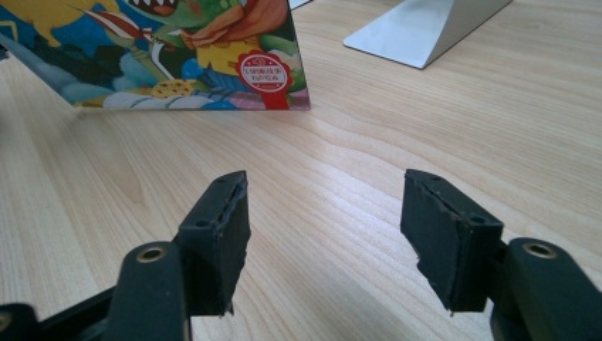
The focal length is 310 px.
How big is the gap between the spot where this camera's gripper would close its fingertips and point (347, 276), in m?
0.048

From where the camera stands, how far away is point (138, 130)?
0.244 meters

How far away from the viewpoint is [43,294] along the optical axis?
157mm

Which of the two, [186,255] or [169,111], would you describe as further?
[169,111]

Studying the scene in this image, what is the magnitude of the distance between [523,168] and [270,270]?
0.450ft

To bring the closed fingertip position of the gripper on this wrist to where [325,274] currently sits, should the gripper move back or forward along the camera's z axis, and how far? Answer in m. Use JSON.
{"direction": "forward", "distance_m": 0.026}

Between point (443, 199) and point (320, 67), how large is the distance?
20.5 cm

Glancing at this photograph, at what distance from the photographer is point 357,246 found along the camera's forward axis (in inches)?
5.70

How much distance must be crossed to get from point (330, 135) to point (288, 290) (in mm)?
101

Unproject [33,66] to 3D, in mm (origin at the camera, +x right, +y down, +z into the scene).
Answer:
(-202, -79, 231)

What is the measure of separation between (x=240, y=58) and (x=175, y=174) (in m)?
0.086

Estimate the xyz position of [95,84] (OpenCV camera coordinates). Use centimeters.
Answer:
(-16.1, -6.7, 24.1)

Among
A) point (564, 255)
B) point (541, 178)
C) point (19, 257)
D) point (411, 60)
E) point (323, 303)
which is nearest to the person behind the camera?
point (564, 255)

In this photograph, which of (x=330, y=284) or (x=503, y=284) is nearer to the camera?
(x=503, y=284)

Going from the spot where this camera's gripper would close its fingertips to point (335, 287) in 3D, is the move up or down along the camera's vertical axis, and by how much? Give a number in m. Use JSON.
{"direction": "down", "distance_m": 0.044}

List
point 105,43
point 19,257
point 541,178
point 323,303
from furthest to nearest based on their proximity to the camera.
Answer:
1. point 105,43
2. point 19,257
3. point 541,178
4. point 323,303

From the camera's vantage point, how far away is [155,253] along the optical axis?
0.065m

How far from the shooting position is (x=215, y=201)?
0.078 metres

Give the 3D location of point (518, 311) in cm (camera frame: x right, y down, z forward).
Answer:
(4.3, 2.8, 6.0)

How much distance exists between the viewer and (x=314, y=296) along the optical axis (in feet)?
0.436

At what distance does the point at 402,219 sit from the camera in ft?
0.320

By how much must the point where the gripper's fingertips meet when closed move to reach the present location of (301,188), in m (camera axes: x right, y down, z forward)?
(-0.008, 0.004, 0.062)

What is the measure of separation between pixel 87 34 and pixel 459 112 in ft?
0.809

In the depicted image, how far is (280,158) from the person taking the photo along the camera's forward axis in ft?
0.633

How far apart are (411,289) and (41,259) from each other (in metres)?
0.197

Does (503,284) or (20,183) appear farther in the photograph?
(20,183)

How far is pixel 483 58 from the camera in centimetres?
22.5
